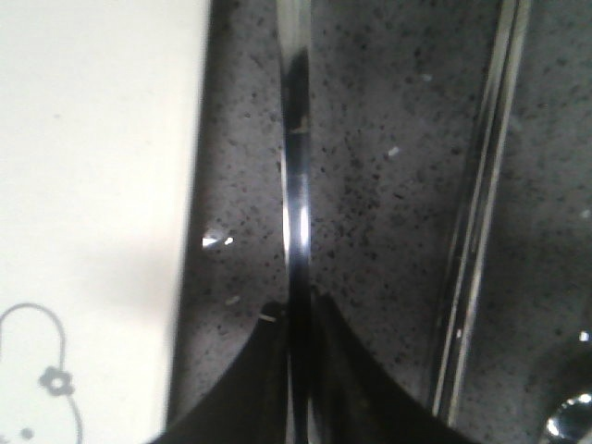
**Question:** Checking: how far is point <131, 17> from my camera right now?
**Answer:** 13.9 cm

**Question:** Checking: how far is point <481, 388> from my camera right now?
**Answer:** 15.8 cm

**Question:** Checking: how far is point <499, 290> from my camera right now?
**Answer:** 15.3 cm

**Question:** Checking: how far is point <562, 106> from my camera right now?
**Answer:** 14.5 cm

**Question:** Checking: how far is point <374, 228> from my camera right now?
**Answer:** 15.1 cm

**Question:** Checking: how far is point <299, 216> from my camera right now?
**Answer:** 11.8 cm

